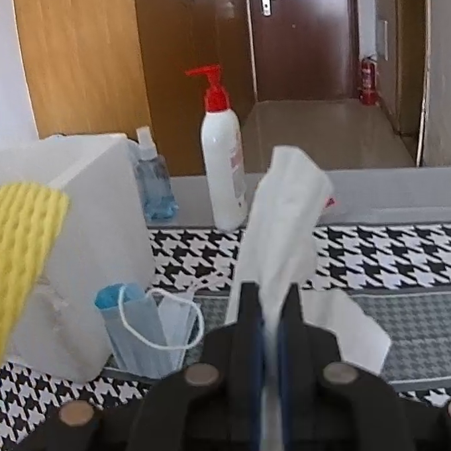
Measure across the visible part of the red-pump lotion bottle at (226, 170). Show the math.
Physical span ≈ 20.0 cm
Edges: (206, 65), (237, 228)
Span in the image = √((237 - 206)² + (228 - 65)²) = 166 px
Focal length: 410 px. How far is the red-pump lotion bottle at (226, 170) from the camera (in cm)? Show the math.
Depth = focal length × physical span / span in the image = 410 × 20.0 / 166 = 49.4 cm
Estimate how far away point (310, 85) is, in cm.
388.7
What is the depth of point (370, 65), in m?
3.557
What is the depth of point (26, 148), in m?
0.376
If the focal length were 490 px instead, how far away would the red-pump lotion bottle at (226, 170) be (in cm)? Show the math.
Depth = focal length × physical span / span in the image = 490 × 20.0 / 166 = 59.0 cm
